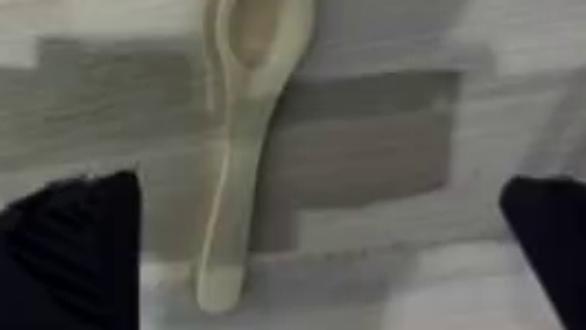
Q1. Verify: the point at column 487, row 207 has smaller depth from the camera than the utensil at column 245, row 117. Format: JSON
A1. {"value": false}

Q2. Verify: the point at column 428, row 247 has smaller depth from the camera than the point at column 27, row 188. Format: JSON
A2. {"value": false}

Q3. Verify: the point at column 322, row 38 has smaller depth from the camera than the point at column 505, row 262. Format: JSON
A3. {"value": true}

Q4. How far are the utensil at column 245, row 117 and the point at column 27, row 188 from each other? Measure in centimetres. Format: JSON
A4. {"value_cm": 6.6}

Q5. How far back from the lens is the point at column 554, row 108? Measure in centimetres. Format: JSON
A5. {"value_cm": 24.5}

